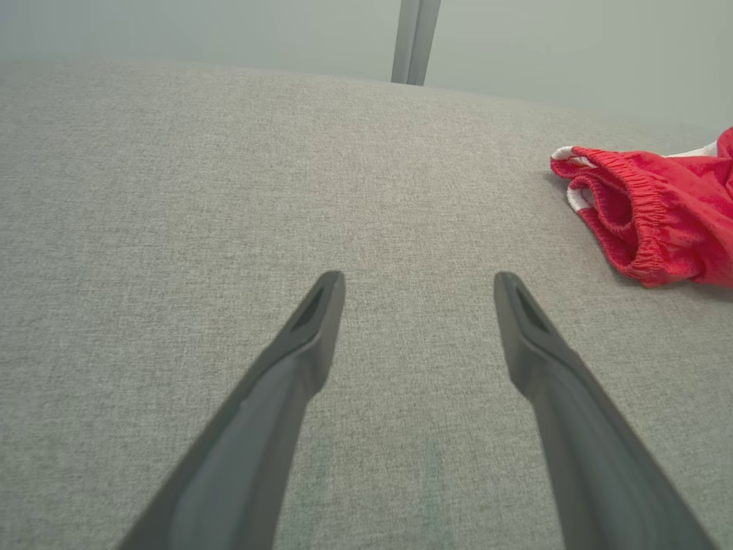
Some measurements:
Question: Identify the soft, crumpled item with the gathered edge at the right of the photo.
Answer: A piece of clothing or fabric

Question: Which would the camera see as farther away: the spot at (720, 95) or the spot at (189, 246)?
Answer: spot at (720, 95)

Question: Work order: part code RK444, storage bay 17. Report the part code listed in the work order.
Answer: The part code is RK444.

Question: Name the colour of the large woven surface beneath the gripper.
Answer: The surface is grey.

Question: is the waistband seen at (640, 221) closer than 100 mm to the camera
Return a boolean.
Answer: False

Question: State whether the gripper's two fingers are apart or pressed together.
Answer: The two fingers are apart.

Question: I want to know how far the spot at (709, 58) is from the camera. In mm, please. Leave out the unit.
Answer: 712

